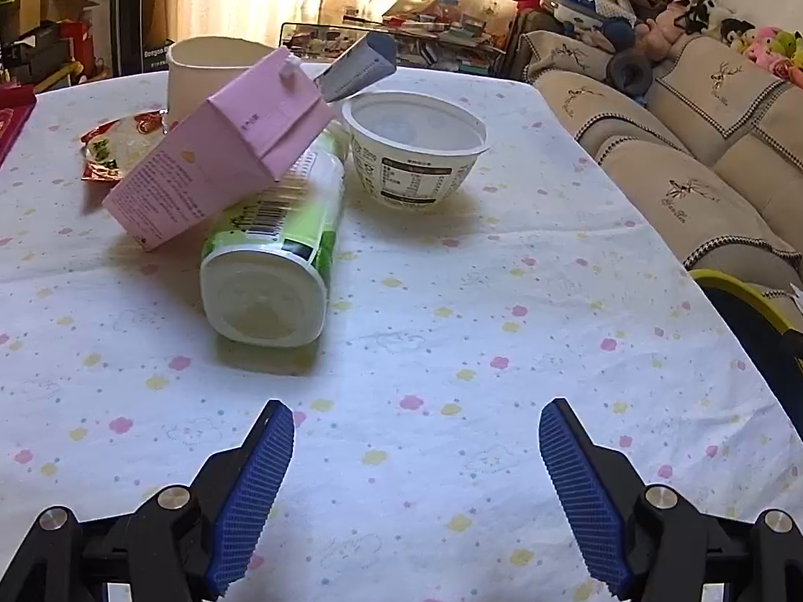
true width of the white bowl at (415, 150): 7.4 cm.
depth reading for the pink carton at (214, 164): 13.9 cm.
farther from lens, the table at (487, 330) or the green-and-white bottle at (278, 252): The table.
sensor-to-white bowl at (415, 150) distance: 22.5 cm.
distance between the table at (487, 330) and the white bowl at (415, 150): 10.1 cm.
